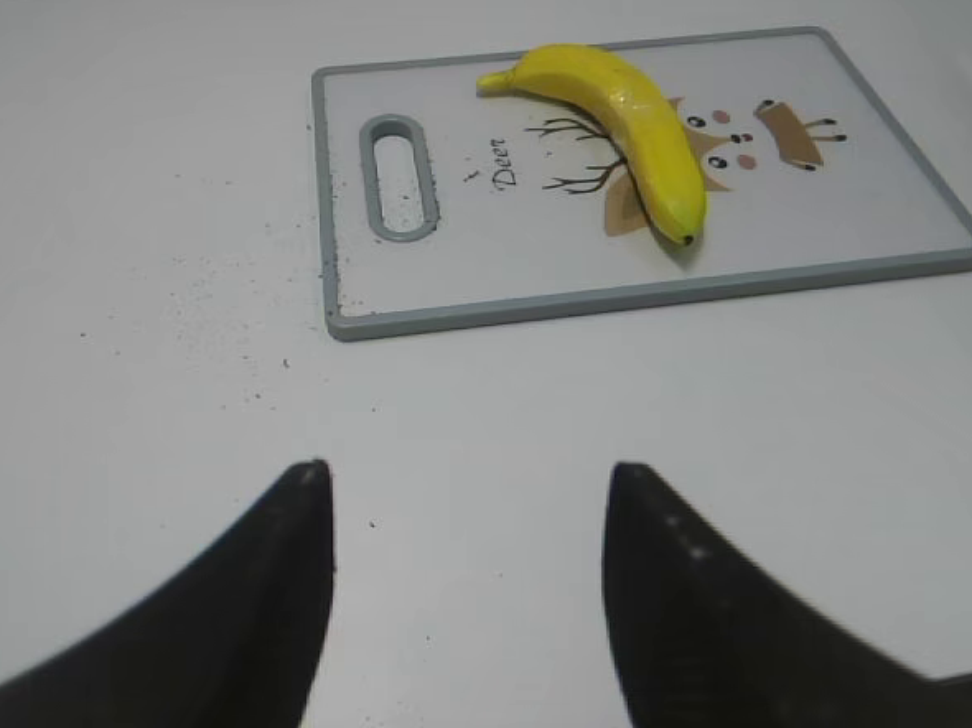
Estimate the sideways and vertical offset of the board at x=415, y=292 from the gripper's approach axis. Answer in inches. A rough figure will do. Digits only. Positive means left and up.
1, -3
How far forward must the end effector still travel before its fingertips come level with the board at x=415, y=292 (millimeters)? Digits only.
307
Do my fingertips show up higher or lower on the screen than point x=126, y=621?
higher
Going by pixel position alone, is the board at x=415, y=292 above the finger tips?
yes
